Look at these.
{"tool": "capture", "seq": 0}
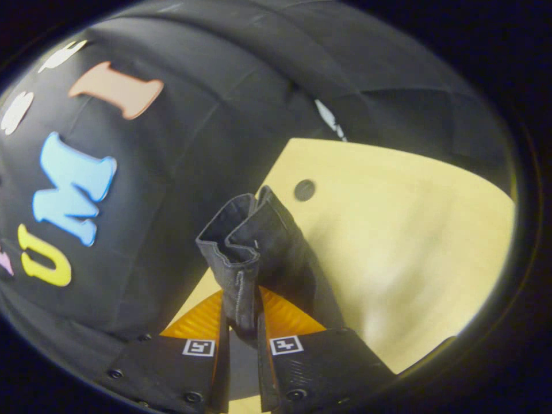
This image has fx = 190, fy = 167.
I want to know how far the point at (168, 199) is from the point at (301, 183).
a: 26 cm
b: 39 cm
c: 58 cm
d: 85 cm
b
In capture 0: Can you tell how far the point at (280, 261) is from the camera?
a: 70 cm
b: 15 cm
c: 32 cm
b
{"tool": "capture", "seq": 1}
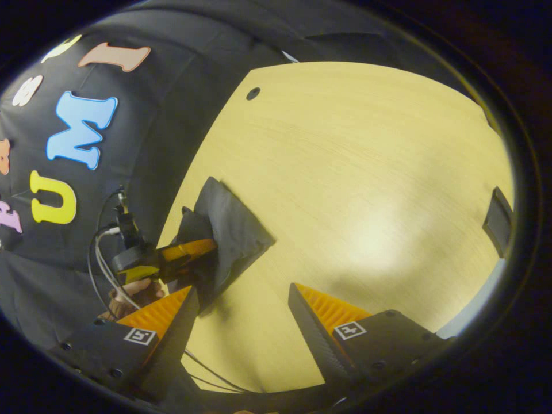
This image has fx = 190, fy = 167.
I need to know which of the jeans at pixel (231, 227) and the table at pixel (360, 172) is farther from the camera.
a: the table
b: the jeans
b
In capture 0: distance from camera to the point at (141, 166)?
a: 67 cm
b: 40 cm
b
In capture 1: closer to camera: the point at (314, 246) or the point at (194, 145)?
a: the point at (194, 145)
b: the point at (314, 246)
b
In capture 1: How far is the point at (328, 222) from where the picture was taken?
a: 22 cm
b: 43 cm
a
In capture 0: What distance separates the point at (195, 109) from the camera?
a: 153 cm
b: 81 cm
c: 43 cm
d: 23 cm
c
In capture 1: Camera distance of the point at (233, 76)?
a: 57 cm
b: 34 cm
a
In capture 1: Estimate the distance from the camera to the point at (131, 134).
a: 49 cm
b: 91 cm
a
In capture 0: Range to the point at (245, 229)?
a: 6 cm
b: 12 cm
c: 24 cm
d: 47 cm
b
